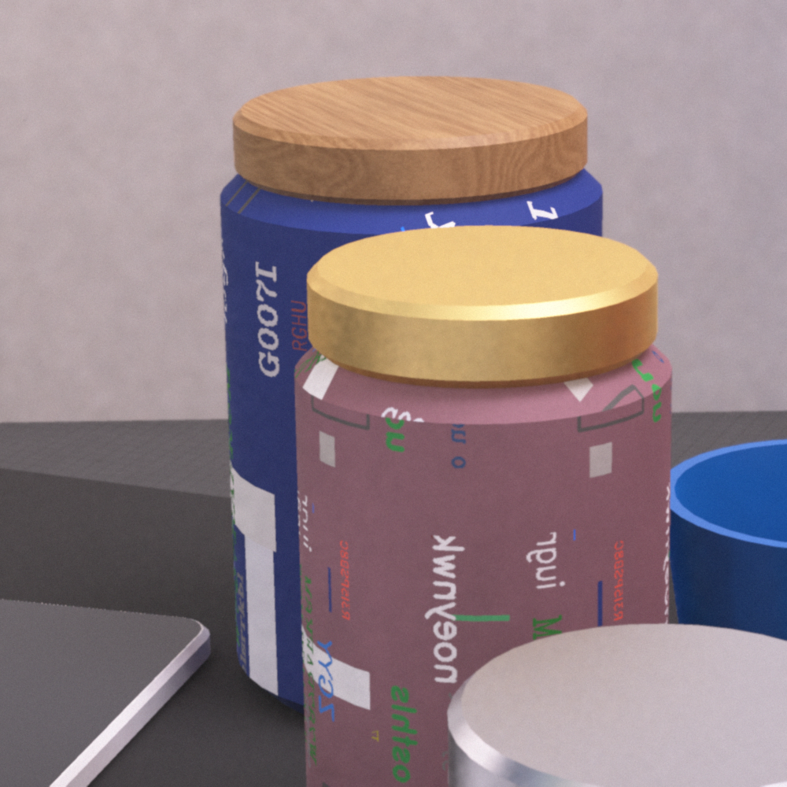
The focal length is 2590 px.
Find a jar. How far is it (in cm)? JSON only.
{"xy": [469, 474], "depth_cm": 45.5}
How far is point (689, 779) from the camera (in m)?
0.35
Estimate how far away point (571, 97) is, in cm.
60.7
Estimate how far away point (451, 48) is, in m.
3.54
